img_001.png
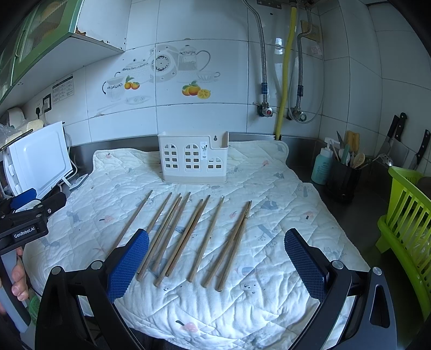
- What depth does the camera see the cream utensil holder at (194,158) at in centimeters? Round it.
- 45 centimetres
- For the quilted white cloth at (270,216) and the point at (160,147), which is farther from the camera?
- the point at (160,147)
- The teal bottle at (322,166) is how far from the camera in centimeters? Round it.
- 47 centimetres
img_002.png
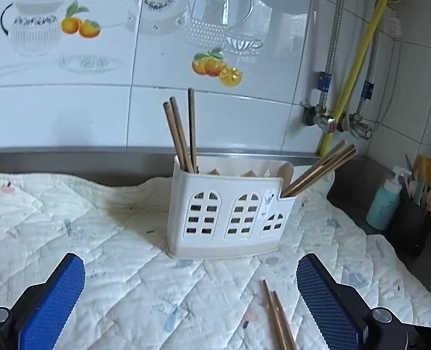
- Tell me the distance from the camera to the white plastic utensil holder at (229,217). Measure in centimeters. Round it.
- 39 centimetres
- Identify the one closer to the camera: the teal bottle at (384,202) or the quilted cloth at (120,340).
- the quilted cloth
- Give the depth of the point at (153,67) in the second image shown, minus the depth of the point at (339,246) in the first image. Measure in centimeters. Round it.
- 19 centimetres
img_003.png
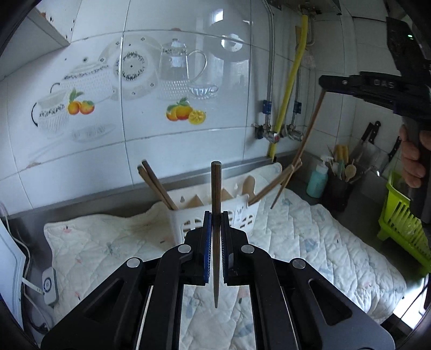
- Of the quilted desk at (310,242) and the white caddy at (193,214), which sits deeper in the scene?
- the quilted desk
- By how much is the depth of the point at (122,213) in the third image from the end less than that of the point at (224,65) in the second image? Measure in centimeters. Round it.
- 13 centimetres
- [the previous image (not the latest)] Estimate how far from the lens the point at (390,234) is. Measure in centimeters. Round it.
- 58 centimetres
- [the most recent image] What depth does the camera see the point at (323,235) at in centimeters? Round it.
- 36 centimetres
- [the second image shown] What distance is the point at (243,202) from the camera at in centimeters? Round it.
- 39 centimetres
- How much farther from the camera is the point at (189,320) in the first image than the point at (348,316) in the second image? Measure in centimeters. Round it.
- 8 centimetres
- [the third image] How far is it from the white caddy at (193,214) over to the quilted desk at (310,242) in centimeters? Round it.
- 31 centimetres
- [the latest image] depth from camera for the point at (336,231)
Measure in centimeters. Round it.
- 37 centimetres
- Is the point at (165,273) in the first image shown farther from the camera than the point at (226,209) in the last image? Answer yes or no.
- no
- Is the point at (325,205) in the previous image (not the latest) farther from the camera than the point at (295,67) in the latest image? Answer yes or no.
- yes
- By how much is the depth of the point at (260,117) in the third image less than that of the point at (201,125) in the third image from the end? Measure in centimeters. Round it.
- 11 centimetres
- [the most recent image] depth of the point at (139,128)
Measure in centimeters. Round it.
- 32 centimetres
